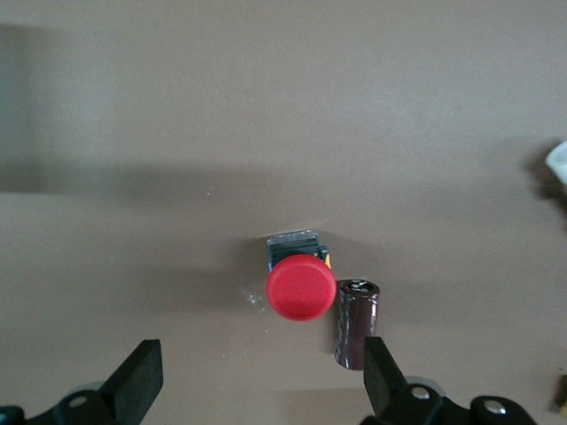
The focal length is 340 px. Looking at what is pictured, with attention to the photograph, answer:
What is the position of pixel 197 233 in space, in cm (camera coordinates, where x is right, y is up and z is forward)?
(-6.6, -1.3, 25.4)

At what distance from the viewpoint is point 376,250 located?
0.26 metres

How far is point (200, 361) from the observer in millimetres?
275

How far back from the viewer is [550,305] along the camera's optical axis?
0.913ft

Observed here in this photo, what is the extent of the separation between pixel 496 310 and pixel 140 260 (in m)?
0.28

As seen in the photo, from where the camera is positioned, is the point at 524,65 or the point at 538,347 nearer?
the point at 524,65

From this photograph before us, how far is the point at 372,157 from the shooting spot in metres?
0.25

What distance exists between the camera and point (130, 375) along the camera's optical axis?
11.9 cm

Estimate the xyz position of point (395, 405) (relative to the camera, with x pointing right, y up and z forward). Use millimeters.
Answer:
(32, -56, 100)

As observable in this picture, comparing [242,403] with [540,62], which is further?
[242,403]

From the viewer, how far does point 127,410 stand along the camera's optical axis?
11.6 cm

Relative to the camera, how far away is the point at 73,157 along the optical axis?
0.786 ft

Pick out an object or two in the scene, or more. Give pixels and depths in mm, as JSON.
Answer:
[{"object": "dark cylinder", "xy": [356, 322], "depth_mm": 248}, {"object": "red button", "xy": [301, 287], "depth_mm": 184}]

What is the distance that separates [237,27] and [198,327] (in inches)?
8.69

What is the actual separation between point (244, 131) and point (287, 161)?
0.04m

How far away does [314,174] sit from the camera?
0.817 ft

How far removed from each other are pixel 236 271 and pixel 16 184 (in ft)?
0.55
